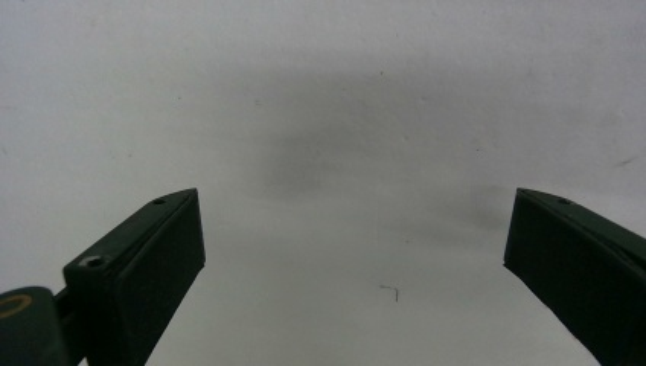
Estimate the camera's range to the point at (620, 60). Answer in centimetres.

~8.6cm

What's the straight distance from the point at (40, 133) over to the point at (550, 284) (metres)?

~0.186m

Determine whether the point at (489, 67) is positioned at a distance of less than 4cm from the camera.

No

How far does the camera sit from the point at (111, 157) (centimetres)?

~13.2cm

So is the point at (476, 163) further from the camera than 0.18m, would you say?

No

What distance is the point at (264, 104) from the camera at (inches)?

~4.4in

